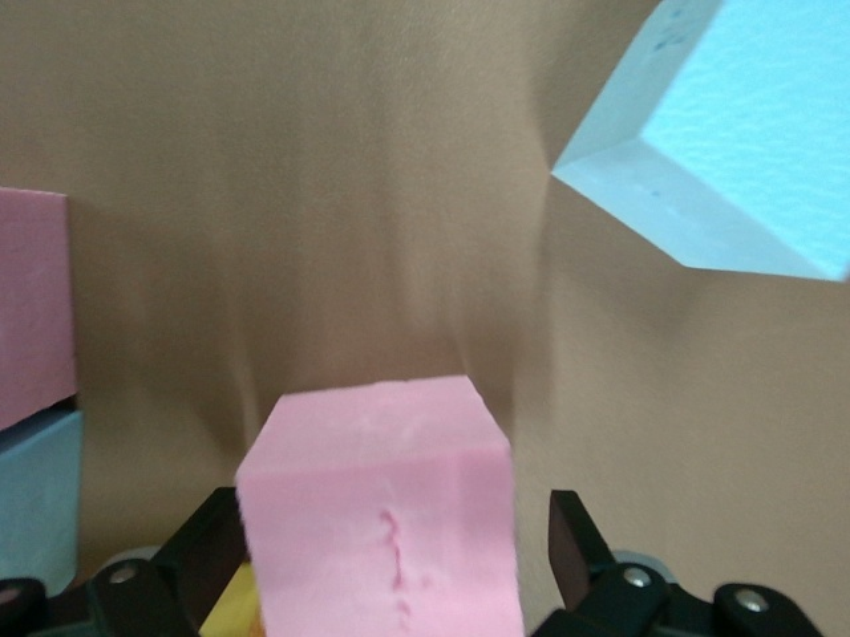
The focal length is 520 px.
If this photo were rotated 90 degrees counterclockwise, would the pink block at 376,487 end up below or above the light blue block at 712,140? below
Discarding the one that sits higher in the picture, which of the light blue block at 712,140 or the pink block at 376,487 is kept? the pink block
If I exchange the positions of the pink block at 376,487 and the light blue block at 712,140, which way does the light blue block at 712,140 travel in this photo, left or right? left
